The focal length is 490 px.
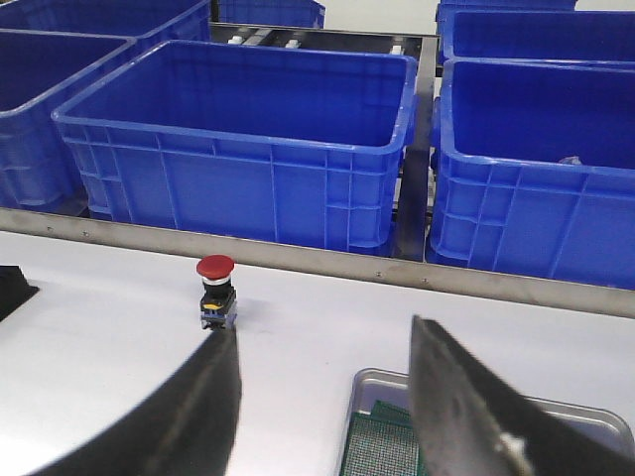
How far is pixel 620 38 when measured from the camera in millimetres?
926

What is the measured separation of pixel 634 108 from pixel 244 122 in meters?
0.608

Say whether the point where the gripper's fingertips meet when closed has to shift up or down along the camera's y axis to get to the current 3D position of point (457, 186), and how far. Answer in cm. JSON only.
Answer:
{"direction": "up", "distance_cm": 7.4}

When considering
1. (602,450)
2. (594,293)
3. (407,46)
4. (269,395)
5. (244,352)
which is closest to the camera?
(602,450)

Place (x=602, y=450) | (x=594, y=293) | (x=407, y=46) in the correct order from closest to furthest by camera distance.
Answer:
1. (x=602, y=450)
2. (x=594, y=293)
3. (x=407, y=46)

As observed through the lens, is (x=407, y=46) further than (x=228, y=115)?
Yes

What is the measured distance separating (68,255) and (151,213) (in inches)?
4.77

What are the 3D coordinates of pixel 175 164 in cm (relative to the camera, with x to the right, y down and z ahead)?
(-16.8, -7.5, 59.1)

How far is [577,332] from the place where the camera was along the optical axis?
1.747ft

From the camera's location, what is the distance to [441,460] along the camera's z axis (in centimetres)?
10.6

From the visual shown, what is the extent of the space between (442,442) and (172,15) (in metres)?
1.173

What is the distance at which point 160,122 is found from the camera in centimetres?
82.3

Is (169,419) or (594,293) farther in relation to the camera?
(594,293)

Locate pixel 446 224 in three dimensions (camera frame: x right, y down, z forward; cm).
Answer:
(15.1, -0.2, 55.9)

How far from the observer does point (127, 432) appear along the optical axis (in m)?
0.073

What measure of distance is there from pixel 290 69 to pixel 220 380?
2.462 ft

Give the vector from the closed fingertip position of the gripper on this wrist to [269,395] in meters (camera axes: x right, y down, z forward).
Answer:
(-0.044, 0.123, 0.333)

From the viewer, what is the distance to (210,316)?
20.27 inches

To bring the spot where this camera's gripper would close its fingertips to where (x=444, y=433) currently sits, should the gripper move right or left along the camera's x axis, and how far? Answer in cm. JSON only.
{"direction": "right", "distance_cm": 2.4}

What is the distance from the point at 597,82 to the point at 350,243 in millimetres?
437

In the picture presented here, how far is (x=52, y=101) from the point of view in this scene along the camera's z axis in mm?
647

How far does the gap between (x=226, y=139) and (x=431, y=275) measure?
0.288m

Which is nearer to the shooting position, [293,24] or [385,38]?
[385,38]

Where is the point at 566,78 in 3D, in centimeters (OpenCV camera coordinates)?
(36.3, -21.3, 71.1)

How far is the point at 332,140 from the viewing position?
0.853 metres

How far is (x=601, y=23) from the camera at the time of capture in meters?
0.922

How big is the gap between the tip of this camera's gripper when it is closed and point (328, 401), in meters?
0.352
